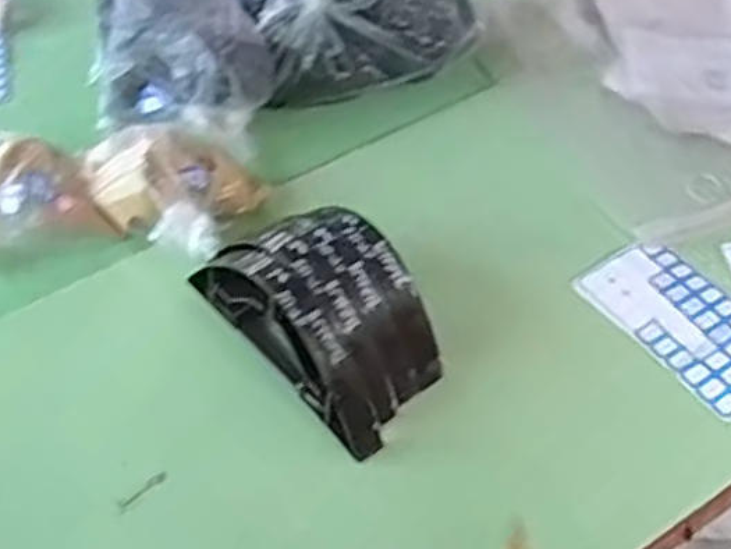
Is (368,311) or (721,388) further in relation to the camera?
(721,388)

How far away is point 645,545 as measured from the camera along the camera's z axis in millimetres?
796

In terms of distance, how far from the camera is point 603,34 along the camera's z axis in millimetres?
1170

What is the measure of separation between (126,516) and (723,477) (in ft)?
1.752

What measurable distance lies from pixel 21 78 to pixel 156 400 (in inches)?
19.23

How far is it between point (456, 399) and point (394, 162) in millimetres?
306

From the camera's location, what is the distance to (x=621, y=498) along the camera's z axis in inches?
32.81

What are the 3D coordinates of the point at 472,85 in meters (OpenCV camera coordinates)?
(0.126, -0.226, 1.151)

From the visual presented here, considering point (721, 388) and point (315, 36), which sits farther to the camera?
point (315, 36)

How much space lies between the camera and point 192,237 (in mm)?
886

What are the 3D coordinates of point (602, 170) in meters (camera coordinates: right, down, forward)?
(0.260, -0.113, 1.063)

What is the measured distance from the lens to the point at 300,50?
102.0 cm

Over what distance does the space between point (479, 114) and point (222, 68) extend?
322mm

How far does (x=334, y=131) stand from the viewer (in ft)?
3.544

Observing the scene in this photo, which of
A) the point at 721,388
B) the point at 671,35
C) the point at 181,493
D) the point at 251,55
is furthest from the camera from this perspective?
the point at 671,35

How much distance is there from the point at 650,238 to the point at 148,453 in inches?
22.37

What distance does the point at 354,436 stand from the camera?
2.599 feet

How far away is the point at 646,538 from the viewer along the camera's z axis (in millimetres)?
811

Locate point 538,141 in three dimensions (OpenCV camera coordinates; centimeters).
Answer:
(19.2, -14.8, 107.8)

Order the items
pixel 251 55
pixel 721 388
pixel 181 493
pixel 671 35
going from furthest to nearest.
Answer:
pixel 671 35 → pixel 251 55 → pixel 721 388 → pixel 181 493

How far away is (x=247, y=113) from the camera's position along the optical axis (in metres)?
1.030

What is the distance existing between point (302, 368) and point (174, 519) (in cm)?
17.3

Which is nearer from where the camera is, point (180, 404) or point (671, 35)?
point (180, 404)
